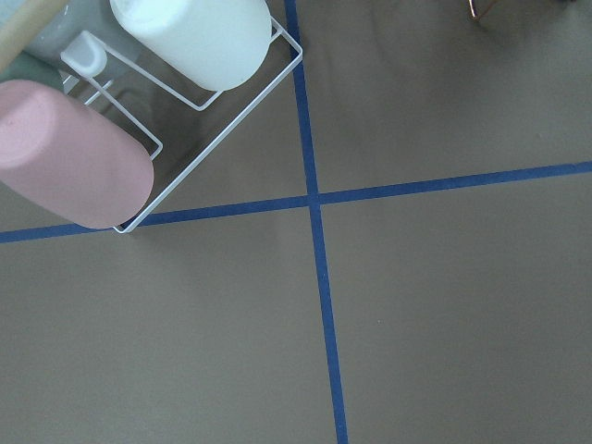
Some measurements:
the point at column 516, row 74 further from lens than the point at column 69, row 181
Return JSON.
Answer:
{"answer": true}
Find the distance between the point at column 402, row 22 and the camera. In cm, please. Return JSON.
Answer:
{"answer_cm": 37.8}
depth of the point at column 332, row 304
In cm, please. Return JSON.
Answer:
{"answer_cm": 38.5}
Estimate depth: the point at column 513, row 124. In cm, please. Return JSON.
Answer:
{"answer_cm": 37.9}
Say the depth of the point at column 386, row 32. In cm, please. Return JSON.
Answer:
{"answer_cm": 37.9}
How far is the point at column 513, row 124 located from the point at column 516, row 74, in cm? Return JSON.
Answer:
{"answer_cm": 4.4}
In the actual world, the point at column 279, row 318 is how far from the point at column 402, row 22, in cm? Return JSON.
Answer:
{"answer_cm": 28.4}
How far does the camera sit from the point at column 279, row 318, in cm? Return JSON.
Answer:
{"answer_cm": 38.6}
